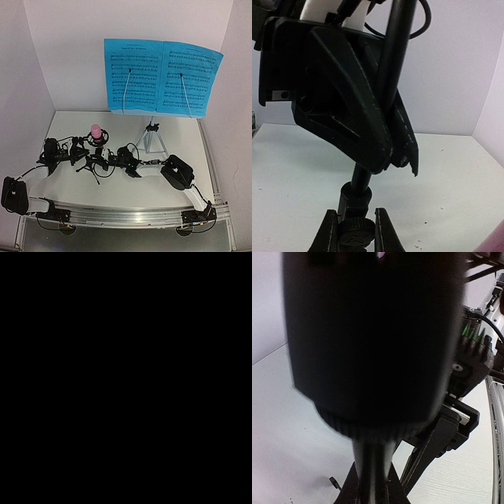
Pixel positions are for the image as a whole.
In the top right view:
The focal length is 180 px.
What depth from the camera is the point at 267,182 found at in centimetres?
27.2

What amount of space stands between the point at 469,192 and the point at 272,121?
0.533m

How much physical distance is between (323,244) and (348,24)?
5.15 inches

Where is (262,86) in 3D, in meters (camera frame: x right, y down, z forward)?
(-0.078, -0.027, 0.103)

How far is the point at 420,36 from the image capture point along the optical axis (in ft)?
1.399

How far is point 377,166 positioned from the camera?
0.233ft

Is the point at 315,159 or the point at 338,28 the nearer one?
the point at 338,28

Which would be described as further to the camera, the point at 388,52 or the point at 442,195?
the point at 442,195

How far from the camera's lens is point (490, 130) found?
1.800 ft

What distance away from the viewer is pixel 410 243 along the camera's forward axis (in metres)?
0.231

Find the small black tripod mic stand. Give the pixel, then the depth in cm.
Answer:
[360, 186], 9.5 cm

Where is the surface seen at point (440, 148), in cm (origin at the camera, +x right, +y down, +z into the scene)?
(18.0, 6.5, 50.0)

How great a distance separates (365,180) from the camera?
9.4cm

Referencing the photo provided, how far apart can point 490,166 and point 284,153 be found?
55.1 centimetres

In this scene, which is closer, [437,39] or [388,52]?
[388,52]

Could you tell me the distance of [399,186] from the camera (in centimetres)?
34.1

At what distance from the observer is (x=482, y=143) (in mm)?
582

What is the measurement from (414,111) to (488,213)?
342 millimetres
